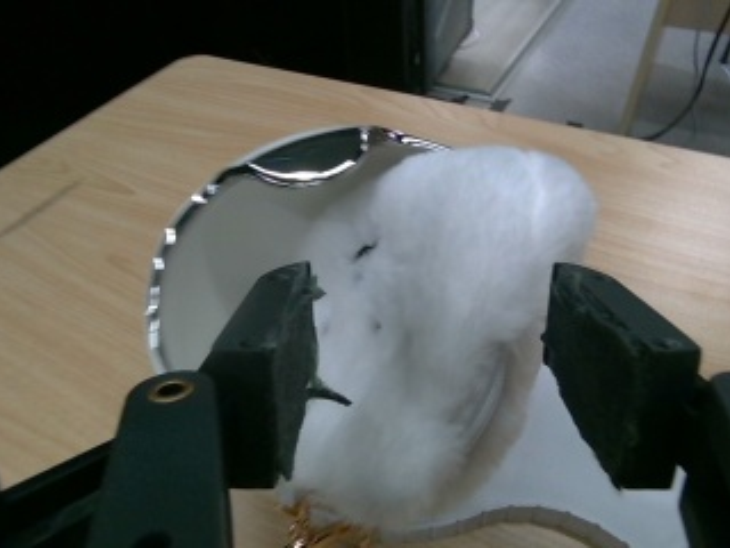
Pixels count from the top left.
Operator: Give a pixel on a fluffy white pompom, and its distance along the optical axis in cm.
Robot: column 445, row 332, 11.1 centimeters
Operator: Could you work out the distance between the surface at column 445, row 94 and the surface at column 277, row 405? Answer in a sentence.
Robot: They're about 171.9 centimeters apart.
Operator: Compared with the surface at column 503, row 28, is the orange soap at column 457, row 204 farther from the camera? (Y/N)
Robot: This photo doesn't show any orange soap.
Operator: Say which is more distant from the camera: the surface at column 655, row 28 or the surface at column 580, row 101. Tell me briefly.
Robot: the surface at column 580, row 101
